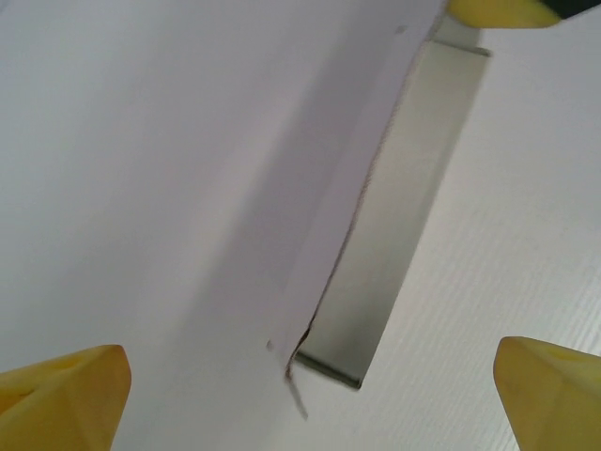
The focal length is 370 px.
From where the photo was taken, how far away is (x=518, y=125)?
245mm

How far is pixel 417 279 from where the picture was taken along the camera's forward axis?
0.780 ft

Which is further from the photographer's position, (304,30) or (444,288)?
(304,30)

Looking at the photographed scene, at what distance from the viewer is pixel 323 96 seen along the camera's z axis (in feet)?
0.916

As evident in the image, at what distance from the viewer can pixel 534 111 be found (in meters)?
0.244

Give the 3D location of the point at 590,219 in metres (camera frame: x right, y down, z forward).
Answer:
(0.180, -0.004, 0.224)

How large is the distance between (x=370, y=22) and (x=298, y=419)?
0.956 feet

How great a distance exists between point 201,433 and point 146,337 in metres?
0.077

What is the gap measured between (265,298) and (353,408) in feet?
0.294

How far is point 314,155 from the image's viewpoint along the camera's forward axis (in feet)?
0.887

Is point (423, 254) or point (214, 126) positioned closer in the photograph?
point (423, 254)

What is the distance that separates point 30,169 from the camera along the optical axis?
0.320m

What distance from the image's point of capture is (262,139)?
0.282 metres

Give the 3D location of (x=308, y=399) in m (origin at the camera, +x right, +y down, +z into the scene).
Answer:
(0.007, 0.112, 0.235)

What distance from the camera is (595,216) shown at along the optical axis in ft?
0.734

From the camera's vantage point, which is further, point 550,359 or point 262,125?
point 262,125

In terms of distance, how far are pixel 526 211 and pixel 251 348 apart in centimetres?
20.0
